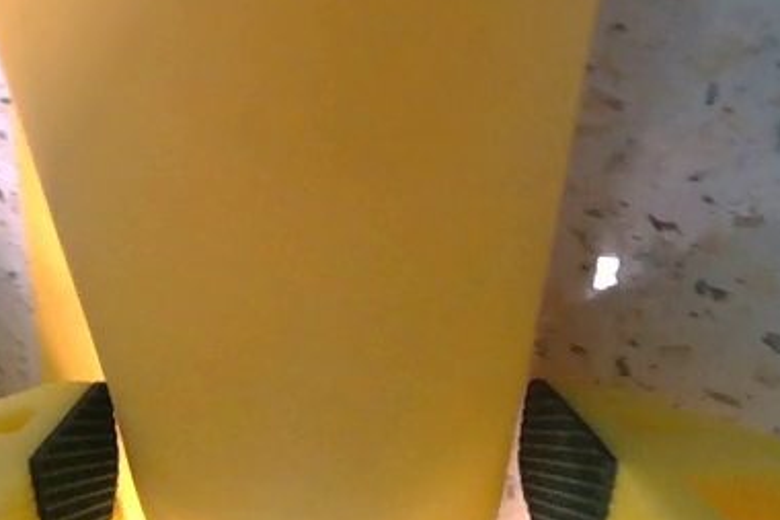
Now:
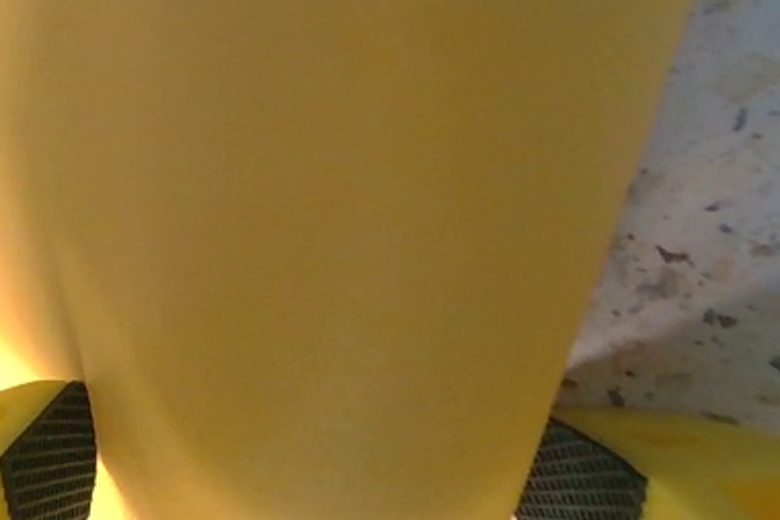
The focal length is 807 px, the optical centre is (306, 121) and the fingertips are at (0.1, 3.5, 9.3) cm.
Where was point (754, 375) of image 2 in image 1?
[749, 351]
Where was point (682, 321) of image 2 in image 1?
[677, 292]
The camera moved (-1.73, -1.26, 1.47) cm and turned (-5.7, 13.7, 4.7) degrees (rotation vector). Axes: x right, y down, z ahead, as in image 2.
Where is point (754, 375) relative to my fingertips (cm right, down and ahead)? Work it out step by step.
In image 1: (749, 351)
Lens distortion: small
Without the rotation = (749, 351) rotated by (5.7, -13.7, -4.7) degrees = (529, 224)
Parallax in x = 529 - 754 = -225 px
Pixels from centre = 529 - 306 = 223 px
Depth = (focal length * move right - pixels from centre * move ahead) / parallax = (807 * (-1.73) - 223 * 1.47) / (-225) = (-1396.11 - 327.81) / (-225) = -1723.92 / (-225) = 7.7 cm
Right of the camera = (x - centre x) * depth / focal length = (754 - 306) * 7.7 / 807 = 4.3 cm
Down from the camera = (y - centre y) * depth / focal length = (375 - 121) * 7.7 / 807 = 2.4 cm
Offset = (right, down, depth) - fingertips = (4.3, 2.4, 7.7) - (0.1, 3.5, 9.3) = (4.2, -1.1, -1.6) cm
Between the fingers? maybe
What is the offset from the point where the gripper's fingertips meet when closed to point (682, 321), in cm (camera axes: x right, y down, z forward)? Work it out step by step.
In image 1: (677, 292)
Lens distortion: small
Without the rotation = (677, 292) rotated by (5.7, -13.7, -4.7) degrees = (468, 179)
Parallax in x = 468 - 682 = -214 px
Pixels from centre = 468 - 306 = 162 px
Depth = (focal length * move right - pixels from centre * move ahead) / parallax = (807 * (-1.73) - 162 * 1.47) / (-214) = (-1396.11 - 238.14) / (-214) = -1634.25 / (-214) = 7.6 cm
Right of the camera = (x - centre x) * depth / focal length = (682 - 306) * 7.6 / 807 = 3.5 cm
Down from the camera = (y - centre y) * depth / focal length = (321 - 121) * 7.6 / 807 = 1.9 cm
Offset = (right, down, depth) - fingertips = (3.5, 1.9, 7.6) - (0.1, 3.5, 9.3) = (3.4, -1.6, -1.7) cm
Between the fingers? no
